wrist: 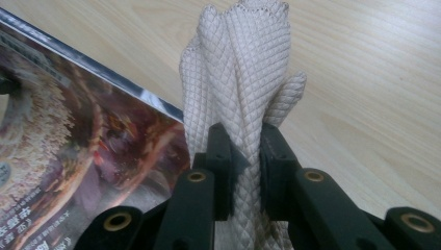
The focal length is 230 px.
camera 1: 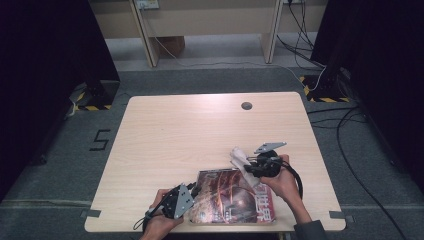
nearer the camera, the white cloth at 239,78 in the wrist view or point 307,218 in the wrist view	Point 307,218 in the wrist view.
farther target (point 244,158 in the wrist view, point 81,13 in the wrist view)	Point 81,13 in the wrist view.
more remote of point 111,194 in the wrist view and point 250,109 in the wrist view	Point 111,194 in the wrist view.
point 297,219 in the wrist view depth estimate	7 cm.
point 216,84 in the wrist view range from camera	9 cm.
